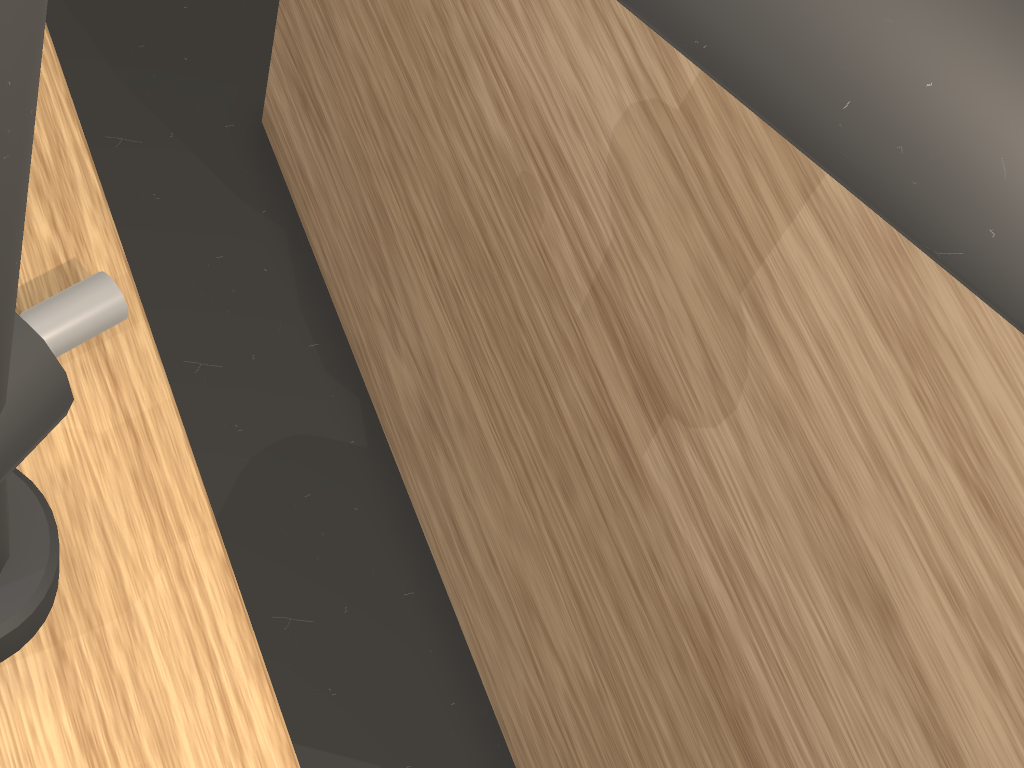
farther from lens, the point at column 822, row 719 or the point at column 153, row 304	The point at column 153, row 304.
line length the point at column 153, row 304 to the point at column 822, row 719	0.86m.
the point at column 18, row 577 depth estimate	0.81m.
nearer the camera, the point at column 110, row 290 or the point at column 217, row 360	The point at column 110, row 290.
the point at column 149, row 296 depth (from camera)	1.67m.
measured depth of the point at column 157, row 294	1.67m.
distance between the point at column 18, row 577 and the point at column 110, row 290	0.16m.
